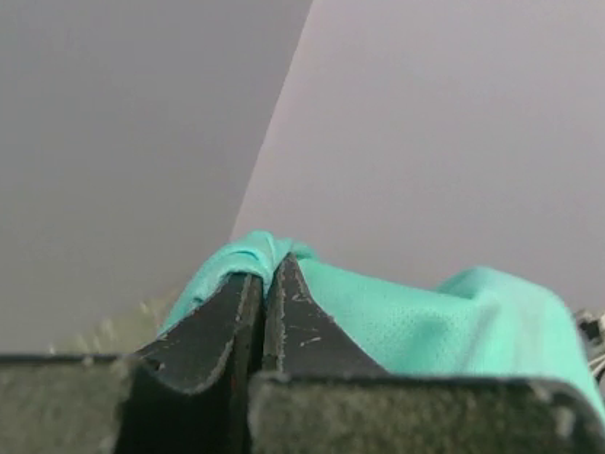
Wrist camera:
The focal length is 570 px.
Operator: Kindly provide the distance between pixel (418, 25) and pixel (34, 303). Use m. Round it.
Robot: 0.61 m.
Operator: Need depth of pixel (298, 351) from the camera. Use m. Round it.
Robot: 0.08 m.
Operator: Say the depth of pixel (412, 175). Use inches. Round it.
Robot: 32 in.
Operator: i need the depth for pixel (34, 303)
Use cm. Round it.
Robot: 71 cm.
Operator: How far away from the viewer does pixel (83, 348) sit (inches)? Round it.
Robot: 31 in.
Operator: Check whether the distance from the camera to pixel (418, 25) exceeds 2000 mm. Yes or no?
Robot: No.
